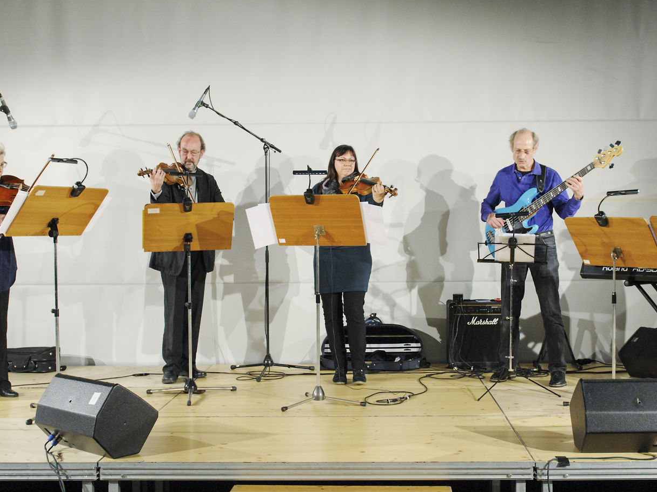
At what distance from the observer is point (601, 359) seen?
5.97 metres

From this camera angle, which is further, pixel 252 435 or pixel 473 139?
pixel 473 139

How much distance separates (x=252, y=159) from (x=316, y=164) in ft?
1.72

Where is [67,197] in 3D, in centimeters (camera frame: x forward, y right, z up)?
(420, -143, 27)

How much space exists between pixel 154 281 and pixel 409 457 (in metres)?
3.46

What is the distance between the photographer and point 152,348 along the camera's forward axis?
6.25 m

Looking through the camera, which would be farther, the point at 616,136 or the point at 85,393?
the point at 616,136

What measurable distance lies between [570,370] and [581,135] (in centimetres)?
191

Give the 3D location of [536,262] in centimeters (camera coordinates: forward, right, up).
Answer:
(502, 142, -11)

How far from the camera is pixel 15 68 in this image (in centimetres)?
628

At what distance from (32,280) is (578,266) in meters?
4.50

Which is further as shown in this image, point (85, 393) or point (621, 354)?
point (621, 354)

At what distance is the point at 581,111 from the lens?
6001 millimetres

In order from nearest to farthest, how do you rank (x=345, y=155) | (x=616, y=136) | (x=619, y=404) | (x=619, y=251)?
1. (x=619, y=404)
2. (x=619, y=251)
3. (x=345, y=155)
4. (x=616, y=136)

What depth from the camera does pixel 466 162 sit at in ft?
19.9

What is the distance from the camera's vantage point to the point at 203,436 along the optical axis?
12.3ft

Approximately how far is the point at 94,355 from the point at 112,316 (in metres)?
0.35

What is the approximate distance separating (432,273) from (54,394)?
11.3 feet

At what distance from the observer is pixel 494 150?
19.9ft

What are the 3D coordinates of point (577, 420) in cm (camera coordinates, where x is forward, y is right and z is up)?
(331, 112, -79)

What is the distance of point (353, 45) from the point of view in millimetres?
6117

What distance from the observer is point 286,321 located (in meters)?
6.21

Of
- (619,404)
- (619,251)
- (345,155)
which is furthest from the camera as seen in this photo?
(345,155)
